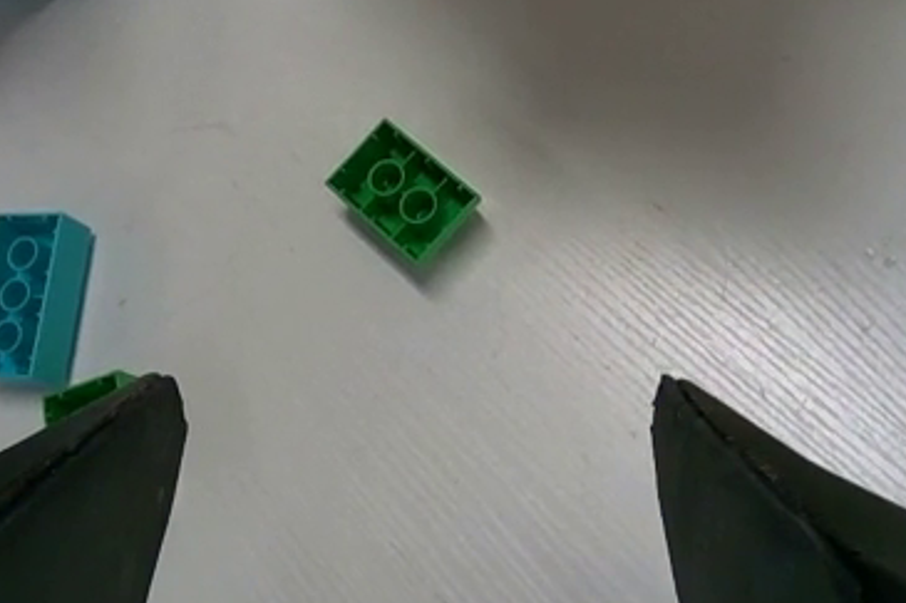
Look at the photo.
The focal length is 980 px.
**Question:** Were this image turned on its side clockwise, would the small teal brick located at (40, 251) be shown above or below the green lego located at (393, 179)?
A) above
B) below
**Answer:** A)

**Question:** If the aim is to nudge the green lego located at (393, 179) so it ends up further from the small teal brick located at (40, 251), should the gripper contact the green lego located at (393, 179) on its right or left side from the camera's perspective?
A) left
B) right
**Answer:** A)

